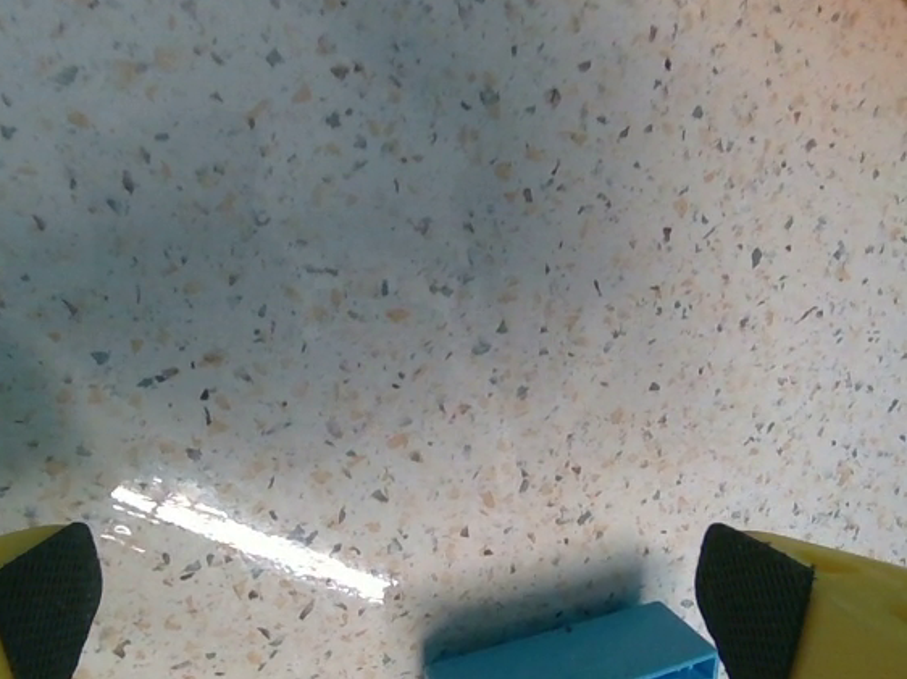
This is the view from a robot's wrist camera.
Question: Find the left/right offset of the blue lego relative to the tips of the gripper. A rough figure will do.
Answer: 0.05m right.

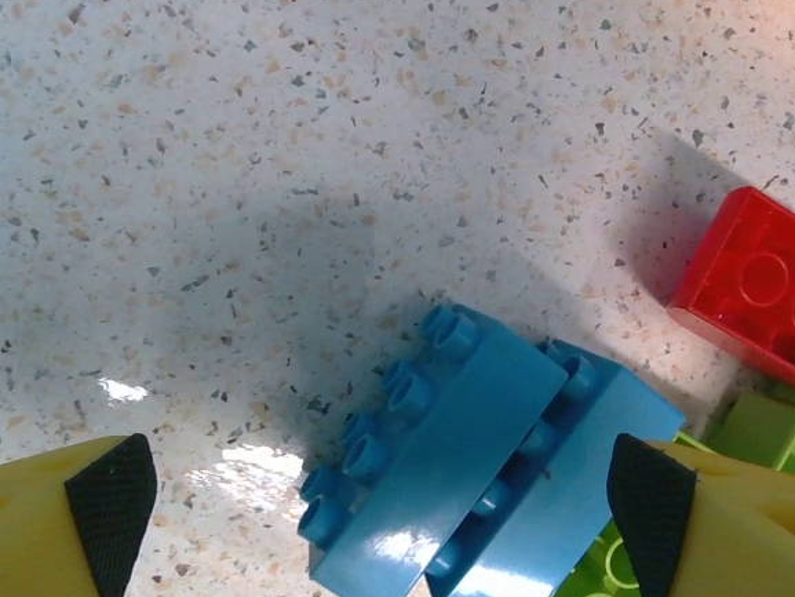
Question: Find the left/right offset of the red lego near (x=747, y=291) relative to the tips of the gripper. A rough figure will do.
Answer: 0.08m right.

